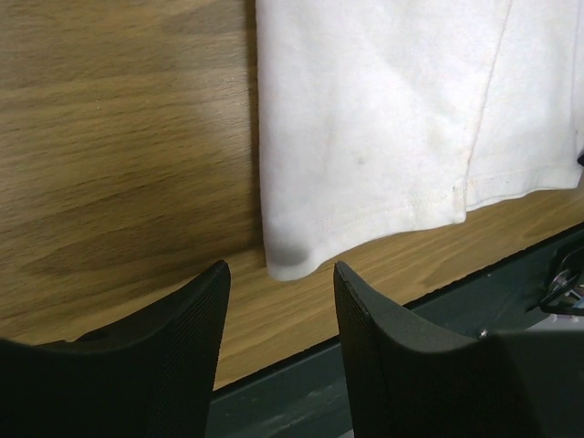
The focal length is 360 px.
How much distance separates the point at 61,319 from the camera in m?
0.134

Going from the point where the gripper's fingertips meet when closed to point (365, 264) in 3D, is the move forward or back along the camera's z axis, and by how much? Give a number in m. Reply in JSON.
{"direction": "forward", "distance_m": 0.056}

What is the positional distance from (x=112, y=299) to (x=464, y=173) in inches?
7.05

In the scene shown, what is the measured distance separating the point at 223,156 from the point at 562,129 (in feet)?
0.729

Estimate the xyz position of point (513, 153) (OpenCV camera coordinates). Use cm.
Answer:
(13.0, -4.2, 21.1)

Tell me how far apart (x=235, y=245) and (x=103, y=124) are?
69 millimetres

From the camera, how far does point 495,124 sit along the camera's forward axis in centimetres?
19.0

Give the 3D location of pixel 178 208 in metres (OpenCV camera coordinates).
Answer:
(-0.043, -0.006, 0.134)

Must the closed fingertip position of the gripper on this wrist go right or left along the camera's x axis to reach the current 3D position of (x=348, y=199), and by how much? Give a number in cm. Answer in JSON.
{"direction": "right", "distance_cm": 3.1}

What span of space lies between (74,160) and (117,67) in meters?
0.031

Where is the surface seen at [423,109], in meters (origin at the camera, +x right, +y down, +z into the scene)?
(0.058, -0.051, 0.158)

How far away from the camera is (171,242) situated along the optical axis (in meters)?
0.139

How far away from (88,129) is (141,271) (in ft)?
0.189

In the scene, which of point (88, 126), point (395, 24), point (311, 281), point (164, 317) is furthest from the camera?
point (311, 281)

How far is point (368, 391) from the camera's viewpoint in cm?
7.8

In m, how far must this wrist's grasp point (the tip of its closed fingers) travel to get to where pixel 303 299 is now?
0.053

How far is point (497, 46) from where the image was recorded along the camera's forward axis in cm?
15.9

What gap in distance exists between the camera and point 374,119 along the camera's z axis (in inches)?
5.94

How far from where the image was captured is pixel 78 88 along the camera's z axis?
101 millimetres

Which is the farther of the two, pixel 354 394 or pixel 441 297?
pixel 441 297

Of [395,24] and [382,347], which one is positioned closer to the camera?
[382,347]

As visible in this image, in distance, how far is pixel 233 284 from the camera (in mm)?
166

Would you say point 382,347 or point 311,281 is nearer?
point 382,347

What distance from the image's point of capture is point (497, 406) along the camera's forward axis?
3.5cm

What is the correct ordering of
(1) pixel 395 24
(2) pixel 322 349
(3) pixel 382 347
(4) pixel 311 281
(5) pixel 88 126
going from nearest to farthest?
(3) pixel 382 347
(5) pixel 88 126
(1) pixel 395 24
(4) pixel 311 281
(2) pixel 322 349

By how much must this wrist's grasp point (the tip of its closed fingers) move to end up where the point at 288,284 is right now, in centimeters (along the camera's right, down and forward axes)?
(0.3, 1.3, 3.5)

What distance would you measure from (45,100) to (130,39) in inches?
1.16
